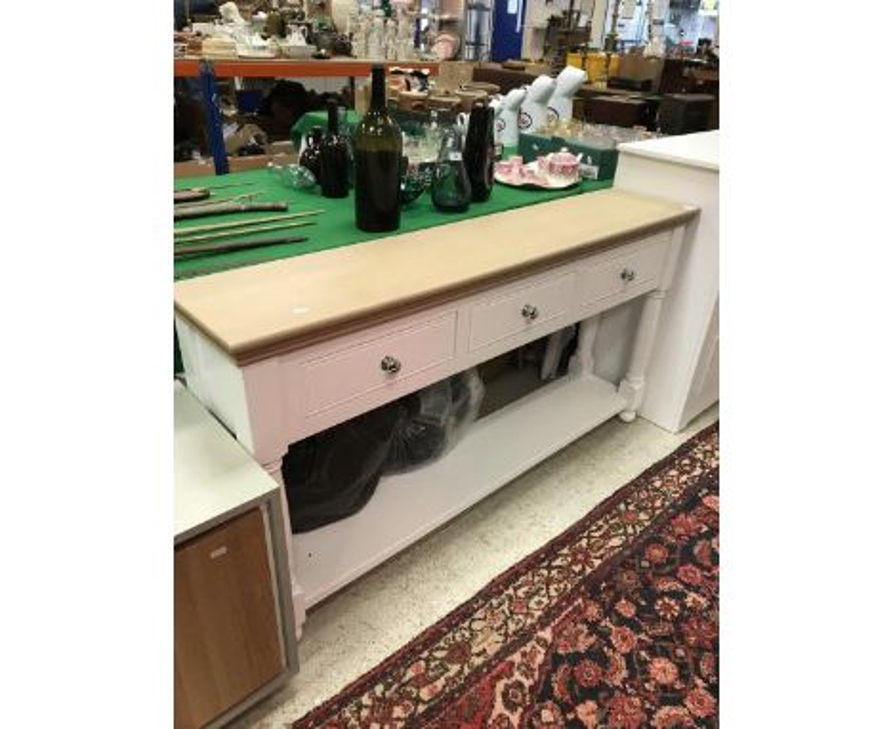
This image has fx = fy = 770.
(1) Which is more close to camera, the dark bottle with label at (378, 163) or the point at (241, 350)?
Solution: The point at (241, 350).
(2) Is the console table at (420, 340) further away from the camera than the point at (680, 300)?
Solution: No.
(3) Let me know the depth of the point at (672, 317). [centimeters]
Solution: 226.2 cm.
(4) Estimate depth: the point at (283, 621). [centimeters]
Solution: 142.0 cm.
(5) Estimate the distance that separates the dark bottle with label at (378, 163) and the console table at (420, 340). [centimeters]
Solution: 38.6 cm.
